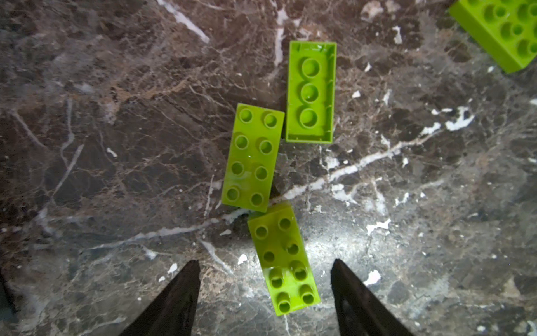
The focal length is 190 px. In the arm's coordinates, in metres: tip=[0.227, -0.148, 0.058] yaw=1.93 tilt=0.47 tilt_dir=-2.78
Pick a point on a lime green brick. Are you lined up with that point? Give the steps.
Lime green brick: at (283, 259)
Spot straight below the gripper: (261, 244)
Error right in the image ≈ 0.015 m
Error up in the image ≈ -0.009 m
Image right, in the arm's axes = (cos(yaw), sin(yaw)) = (cos(1.93), sin(1.93)) = (-0.352, 0.936)
Image up, in the arm's axes = (-sin(yaw), cos(yaw)) = (-0.936, -0.352)
Move = error right × image right + error up × image up = 0.015 × (-0.352, 0.936) + (-0.009) × (-0.936, -0.352) = (0.003, 0.017) m
Goal = tip + move = (0.227, -0.148) + (0.003, 0.017) = (0.230, -0.131) m
Distance to move = √(0.003² + 0.017²) = 0.017 m
Lined up (within 0.02 m)? 0.017 < 0.02, so yes
